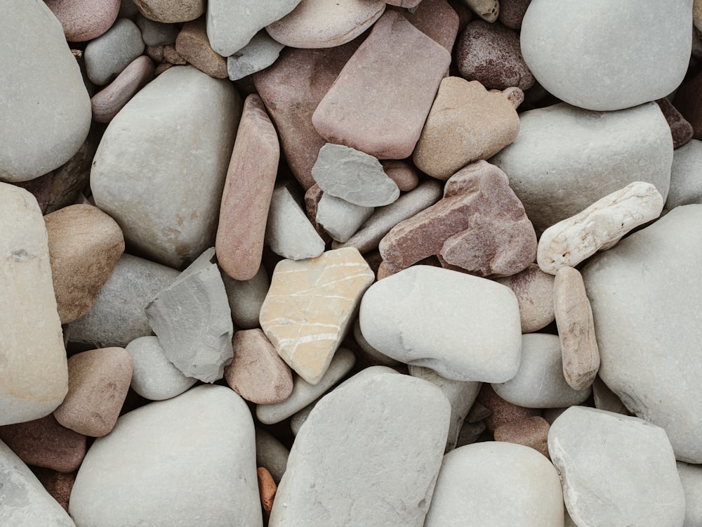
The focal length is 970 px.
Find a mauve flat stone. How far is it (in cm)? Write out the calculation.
Position in the image: (384, 90)
Edge pixels: (349, 145), (420, 31)
Apparent span = √((420 - 349)² + (145 - 31)²) = 134 px
Real span ≈ 7.6 cm
Depth = focal length × real span / apparent span = 970 × 7.6 / 134 = 55.0 cm
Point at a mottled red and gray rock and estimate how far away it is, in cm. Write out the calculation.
Position in the image: (247, 192)
Edge pixels: (236, 278), (260, 98)
Apparent span = √((260 - 236)² + (278 - 98)²) = 182 px
Real span ≈ 10.2 cm
Depth = focal length × real span / apparent span = 970 × 10.2 / 182 = 54.4 cm
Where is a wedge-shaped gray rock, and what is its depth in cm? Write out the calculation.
Position in the image: (169, 164)
Edge pixels: (145, 254), (193, 67)
Apparent span = √((193 - 145)² + (254 - 67)²) = 193 px
Real span ≈ 11.0 cm
Depth = focal length × real span / apparent span = 970 × 11.0 / 193 = 55.3 cm
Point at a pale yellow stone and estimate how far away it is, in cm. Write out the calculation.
Position in the image: (314, 308)
Edge pixels: (288, 364), (345, 247)
Apparent span = √((345 - 288)² + (364 - 247)²) = 130 px
Real span ≈ 7.4 cm
Depth = focal length × real span / apparent span = 970 × 7.4 / 130 = 55.2 cm
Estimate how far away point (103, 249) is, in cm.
54.0
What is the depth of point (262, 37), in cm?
55.3
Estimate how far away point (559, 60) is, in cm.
54.4
